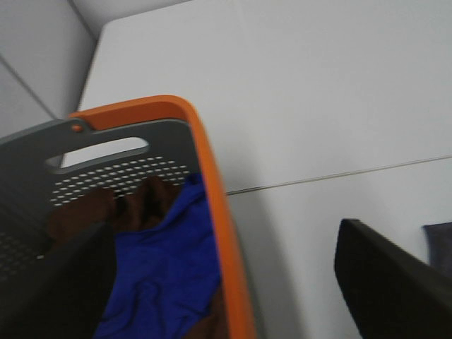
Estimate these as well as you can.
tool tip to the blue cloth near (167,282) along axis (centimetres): 19.9
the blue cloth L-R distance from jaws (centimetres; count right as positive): -5.8
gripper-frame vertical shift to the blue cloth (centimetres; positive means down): 18.7
